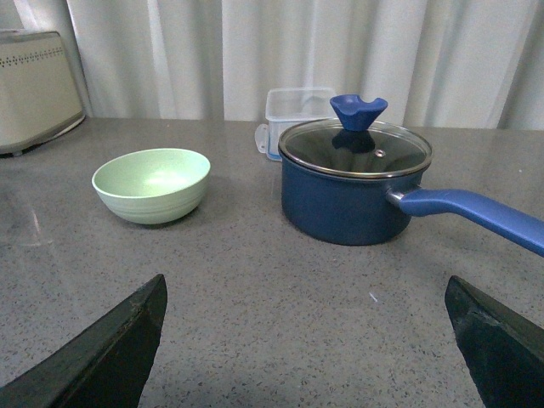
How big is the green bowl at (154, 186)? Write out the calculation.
Actual size: about 12.1 cm
Edges: (93, 186), (206, 186)
Size in the image = 206 - 93 = 113 px
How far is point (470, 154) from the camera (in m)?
0.590
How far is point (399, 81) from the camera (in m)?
0.666
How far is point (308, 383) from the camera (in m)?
0.228
